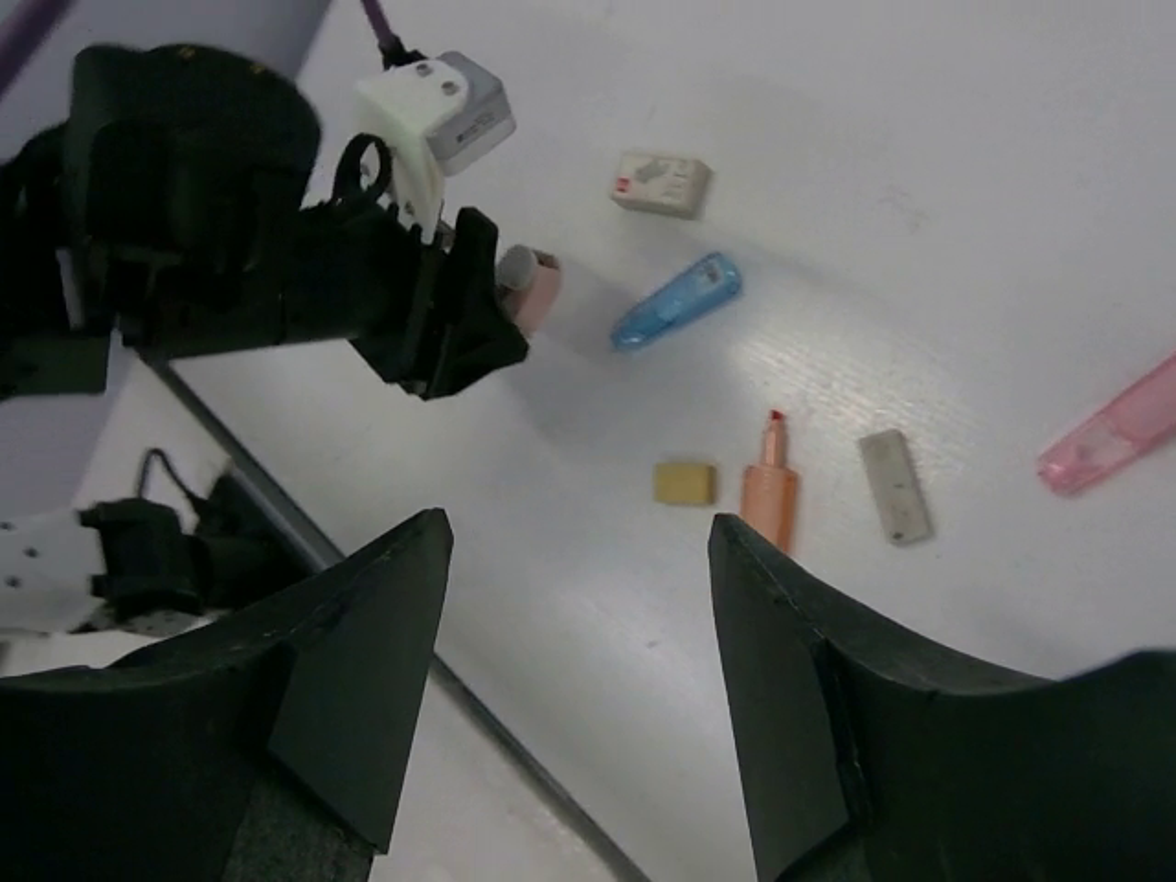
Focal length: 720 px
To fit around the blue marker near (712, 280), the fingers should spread 2.6 cm.
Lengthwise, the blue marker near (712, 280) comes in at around 8.6 cm.
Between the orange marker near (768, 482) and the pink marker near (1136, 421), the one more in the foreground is the pink marker.
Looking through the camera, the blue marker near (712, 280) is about 40.9 cm away.
